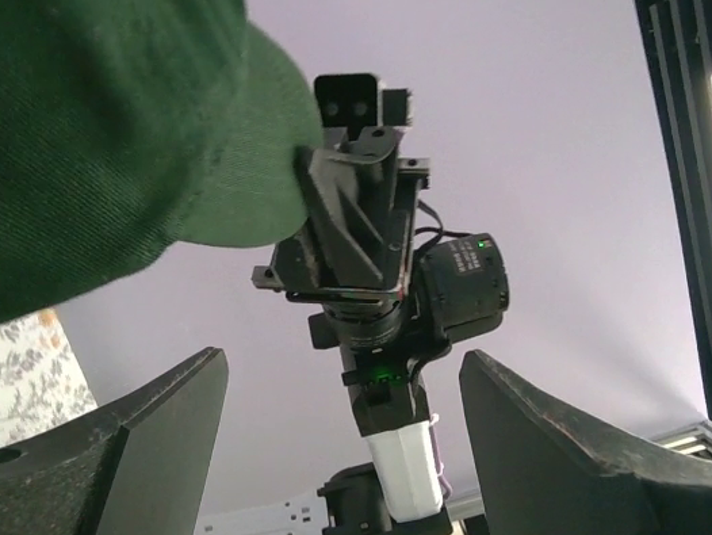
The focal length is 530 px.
The direct distance between the surface at 621,285 and the surface at 490,38 works out to forty-one centimetres.
The surface at 487,102 sits deeper in the scene than the surface at 571,500, by sixty-nine centimetres.
The surface at 510,457 and the surface at 402,496 sit about forty-five centimetres from each other.
The surface at 490,38 sits seventy-six centimetres from the camera.
Of the surface at 510,457 and the surface at 621,285, the more remote from the camera is the surface at 621,285.
The surface at 464,251 has a depth from the camera of thirty-five centimetres.
The actual distance between the surface at 487,102 and the surface at 464,251 is close to forty-nine centimetres.
